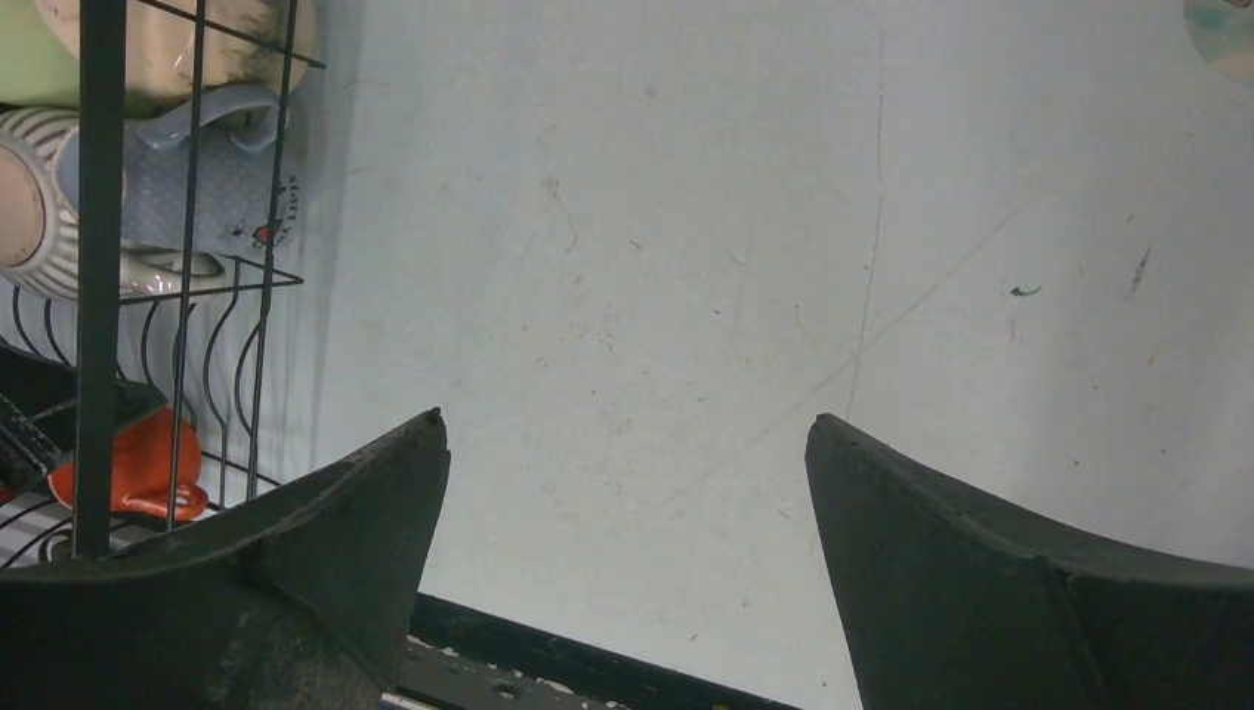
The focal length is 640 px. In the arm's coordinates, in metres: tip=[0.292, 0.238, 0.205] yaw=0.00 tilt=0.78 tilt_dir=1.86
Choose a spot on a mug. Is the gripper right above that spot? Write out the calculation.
Mug: at (141, 444)
Going straight down, the gripper lands at: (730, 331)
Gap right in the image: about -0.359 m
Gap up in the image: about -0.076 m
Image right, in the arm's axes = (cos(yaw), sin(yaw)) = (cos(0.00), sin(0.00)) = (1.000, 0.000)
Image up, in the arm's axes = (-sin(yaw), cos(yaw)) = (0.000, 1.000)
Move = gap right * image right + gap up * image up = -0.359 * (1.000, 0.000) + (-0.076) * (0.000, 1.000) = (-0.359, -0.076) m
Target = tip + move = (0.292, 0.238) + (-0.359, -0.076) = (-0.067, 0.162) m
Distance to move = sqrt((-0.359)^2 + (-0.076)^2) = 0.367 m
Lined up (within 0.02 m)? 0.367 >= 0.02, so no
